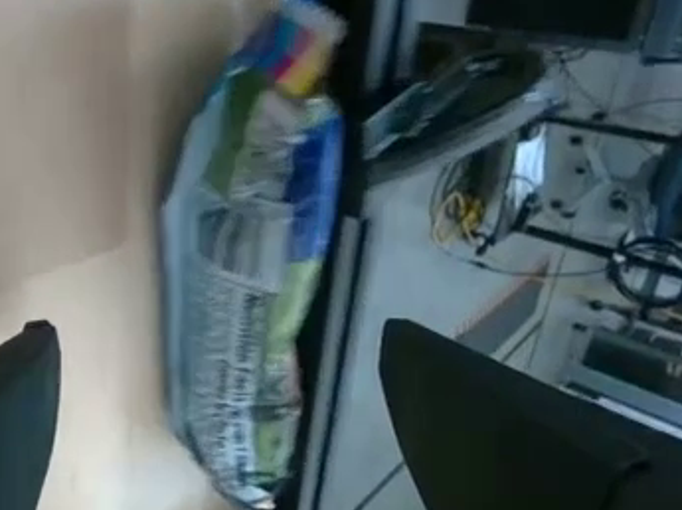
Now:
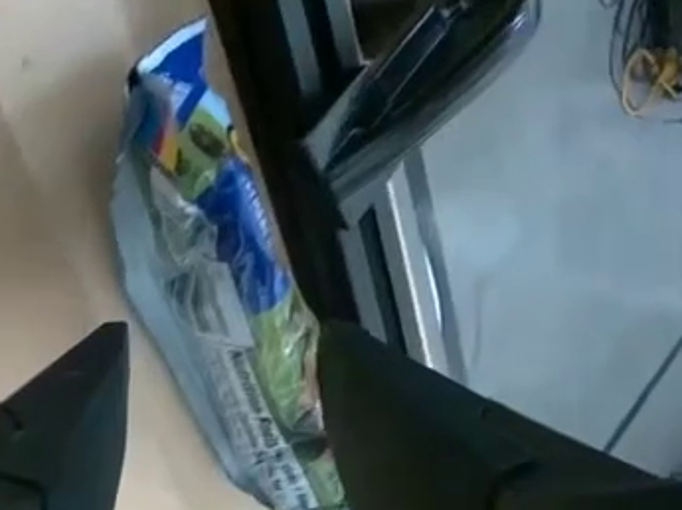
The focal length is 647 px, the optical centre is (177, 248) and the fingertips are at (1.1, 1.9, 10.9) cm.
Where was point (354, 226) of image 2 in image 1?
[357, 222]
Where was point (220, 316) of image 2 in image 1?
[255, 257]
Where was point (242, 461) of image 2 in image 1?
[193, 412]
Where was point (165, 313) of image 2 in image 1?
[182, 245]
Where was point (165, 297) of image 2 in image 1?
[188, 229]
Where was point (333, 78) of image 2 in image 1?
[389, 83]
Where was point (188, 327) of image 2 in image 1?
[205, 264]
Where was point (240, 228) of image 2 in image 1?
[318, 172]
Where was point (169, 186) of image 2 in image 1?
[281, 108]
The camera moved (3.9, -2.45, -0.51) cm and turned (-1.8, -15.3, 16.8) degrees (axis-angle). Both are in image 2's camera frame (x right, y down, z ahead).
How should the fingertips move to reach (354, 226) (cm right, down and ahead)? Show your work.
Match in image 1: (357, 222)
Lens distortion: small
Corrected for the turn = (357, 222) rotated by (1.8, 15.3, -16.8) degrees = (540, 113)
Parallax in x = 540 − 354 = 186 px
Pixels from centre = 540 − 177 = 363 px
Depth = (focal length × move right − pixels from centre × move ahead) / parallax = (647 × 3.9 − 363 × (-0.51)) / 186 = (2523.3 − (-185.13)) / 186 = 2708.43 / 186 = 14.6 cm
Right of the camera = (x − centre x) × depth / focal length = (354 − 177) × 14.6 / 647 = 4.0 cm
Down from the camera = (y − centre y) × depth / focal length = (226 − 248) × 14.6 / 647 = -0.5 cm
Offset = (right, down, depth) − fingertips = (4.0, -0.5, 14.6) − (1.1, 1.9, 10.9) = (2.9, -2.4, 3.7) cm
Is that point where the fingertips would close? no
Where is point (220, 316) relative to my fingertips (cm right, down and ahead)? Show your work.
Match in image 1: (255, 257)
Lens distortion: small
Corrected for the turn = (255, 257) rotated by (1.8, 15.3, -16.8) degrees = (434, 186)
Parallax in x = 434 − 220 = 214 px
Pixels from centre = 434 − 177 = 257 px
Depth = (focal length × move right − pixels from centre × move ahead) / parallax = (647 × 3.9 − 257 × (-0.51)) / 214 = (2523.3 − (-131.07)) / 214 = 2654.37 / 214 = 12.4 cm
Right of the camera = (x − centre x) × depth / focal length = (220 − 177) × 12.4 / 647 = 0.8 cm
Down from the camera = (y − centre y) × depth / focal length = (316 − 248) × 12.4 / 647 = 1.3 cm
Offset = (right, down, depth) − fingertips = (0.8, 1.3, 12.4) − (1.1, 1.9, 10.9) = (-0.3, -0.6, 1.5) cm
Is that point where the fingertips would close? no
